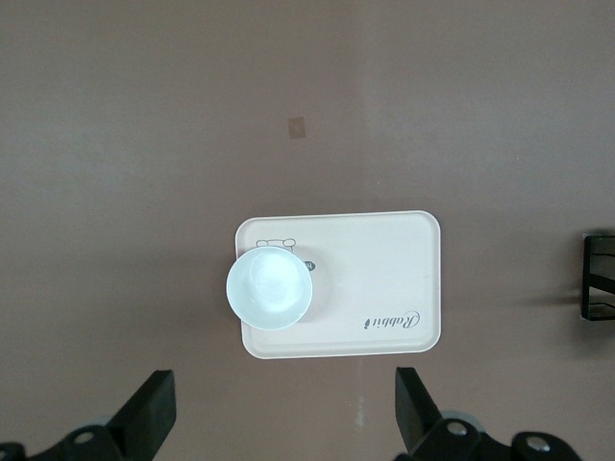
Could you estimate how far the white bowl located at <270, 286> is from the camera in centimetres? Answer in a sentence.

Along the camera's viewing axis, the white bowl located at <270, 286> is 55.5 centimetres out.

Which of these two is further from the camera: the point at <114, 420>, the point at <239, 400>? Answer in a sentence.

For the point at <114, 420> versus the point at <239, 400>, the deeper object is the point at <239, 400>.

Please report the distance between the lens and the cream tray located at <384, 279>. Give it in centimetres. Answer in a sentence.

From the viewpoint of this photo, the cream tray located at <384, 279> is 56.8 centimetres away.

Find the distance between the point at <309, 179> and the camera. Give it in centimetres. Answer in a sentence.

From where the picture was taken, the point at <309, 179> is about 55.3 centimetres away.

